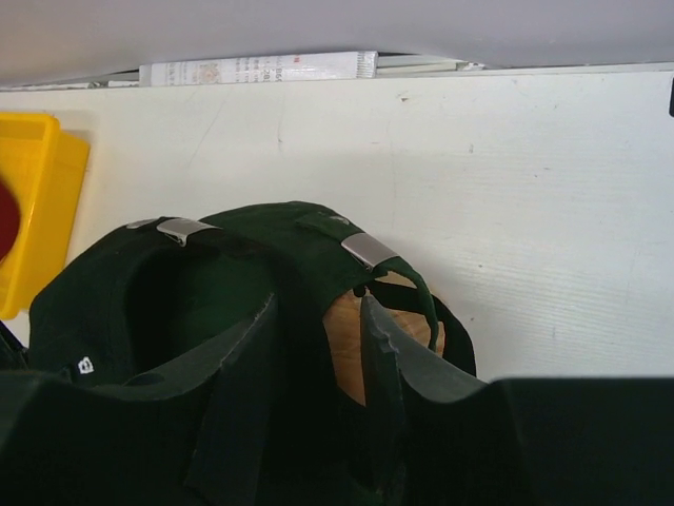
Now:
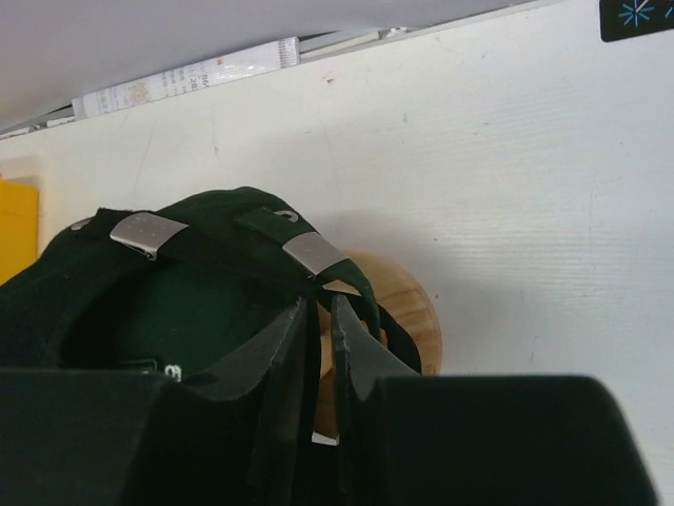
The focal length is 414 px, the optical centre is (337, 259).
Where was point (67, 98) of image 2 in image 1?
[135, 63]
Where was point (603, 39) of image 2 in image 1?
[670, 113]
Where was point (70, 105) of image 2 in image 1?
[136, 71]
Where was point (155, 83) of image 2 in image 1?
[227, 67]
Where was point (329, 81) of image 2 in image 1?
[403, 100]
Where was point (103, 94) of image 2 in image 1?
[173, 66]
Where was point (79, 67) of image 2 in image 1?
[159, 38]
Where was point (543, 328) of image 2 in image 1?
[569, 366]
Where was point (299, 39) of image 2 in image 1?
[379, 54]
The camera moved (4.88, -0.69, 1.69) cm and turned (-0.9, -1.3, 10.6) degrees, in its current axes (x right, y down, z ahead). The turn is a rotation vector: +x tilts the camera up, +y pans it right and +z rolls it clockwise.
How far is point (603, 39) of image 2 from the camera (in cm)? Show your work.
Match in image 1: (670, 113)
Lens distortion: small
With the camera's turn undone = (670, 113) rotated by (0.9, 1.3, -10.6) degrees = (654, 42)
Disparity in x = 654 - 603 = 51 px
Pixels from centre = 654 - 337 = 317 px
Depth = (focal length × move right - pixels from centre × move ahead) / disparity = (414 × 4.88 - 317 × 1.69) / 51 = (2020.32 - 535.73) / 51 = 1484.59 / 51 = 29.1 cm
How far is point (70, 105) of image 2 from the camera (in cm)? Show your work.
Match in image 1: (136, 71)
Lens distortion: small
With the camera's turn undone = (136, 71) rotated by (0.9, 1.3, -10.6) degrees = (115, 105)
Disparity in x = 115 - 70 = 45 px
Pixels from centre = 115 - 337 = -222 px
Depth = (focal length × move right - pixels from centre × move ahead) / disparity = (414 × 4.88 - (-222) × 1.69) / 45 = (2020.32 - (-375.18)) / 45 = 2395.5 / 45 = 53.2 cm
